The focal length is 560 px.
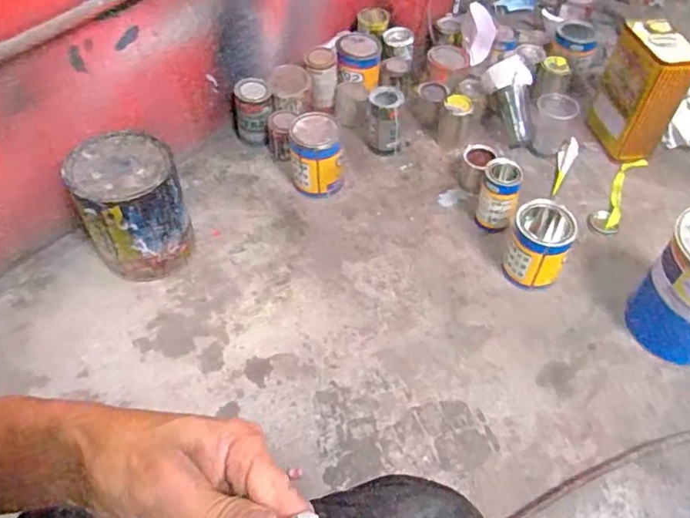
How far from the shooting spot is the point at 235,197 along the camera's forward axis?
3.726 ft

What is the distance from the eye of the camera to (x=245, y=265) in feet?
3.366

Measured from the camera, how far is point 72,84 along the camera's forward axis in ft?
2.903

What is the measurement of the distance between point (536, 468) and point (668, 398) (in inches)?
10.14

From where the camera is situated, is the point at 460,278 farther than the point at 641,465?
Yes

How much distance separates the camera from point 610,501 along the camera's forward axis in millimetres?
761

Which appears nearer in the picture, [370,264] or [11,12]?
[11,12]

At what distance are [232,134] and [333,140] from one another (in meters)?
0.260

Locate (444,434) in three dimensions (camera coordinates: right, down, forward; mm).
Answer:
(151, 265, 834)

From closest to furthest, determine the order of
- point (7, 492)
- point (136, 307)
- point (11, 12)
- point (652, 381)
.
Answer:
point (7, 492) < point (11, 12) < point (652, 381) < point (136, 307)

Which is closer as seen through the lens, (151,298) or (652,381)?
(652,381)

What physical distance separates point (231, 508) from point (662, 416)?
0.805m

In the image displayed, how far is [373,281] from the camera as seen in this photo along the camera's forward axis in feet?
3.297

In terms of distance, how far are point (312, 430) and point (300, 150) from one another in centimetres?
51.3

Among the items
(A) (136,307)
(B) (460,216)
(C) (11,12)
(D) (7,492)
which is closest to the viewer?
(D) (7,492)

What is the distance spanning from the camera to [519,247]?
94.3cm

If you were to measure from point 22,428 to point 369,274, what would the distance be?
29.14 inches

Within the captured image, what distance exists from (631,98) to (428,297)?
0.637 meters

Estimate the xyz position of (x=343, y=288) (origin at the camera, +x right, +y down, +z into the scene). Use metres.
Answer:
(-0.003, 0.053, 0.997)

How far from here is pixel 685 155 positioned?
1194 mm

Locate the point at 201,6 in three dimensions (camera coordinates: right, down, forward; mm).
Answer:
(-252, -445, 999)

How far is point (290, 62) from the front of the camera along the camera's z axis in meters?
1.210

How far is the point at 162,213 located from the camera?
914 millimetres
